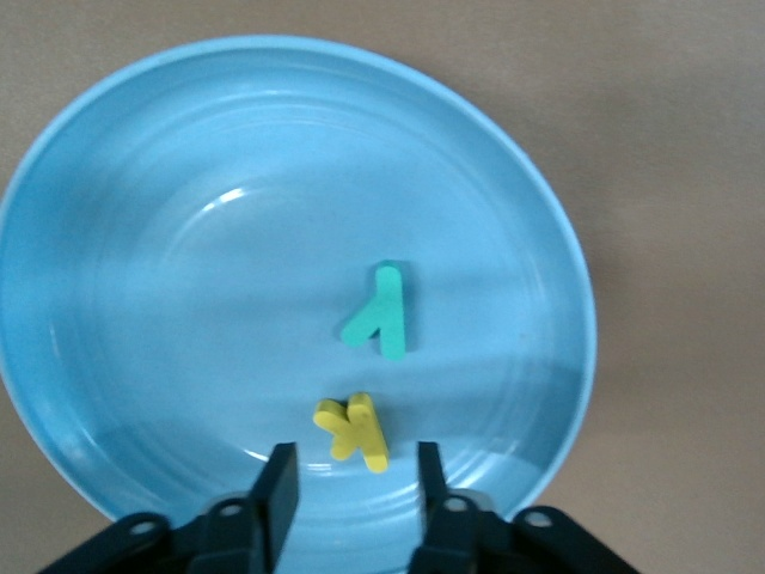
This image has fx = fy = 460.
What about the blue plate at x=120, y=238, within 5 centimeters of the jaw tips? (yes/no) -> No.
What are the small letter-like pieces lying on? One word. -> Plate
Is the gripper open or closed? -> The gripper is open.
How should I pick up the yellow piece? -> Grip it gently by its sides, keeping the fingertips from pressing hard into the dish.
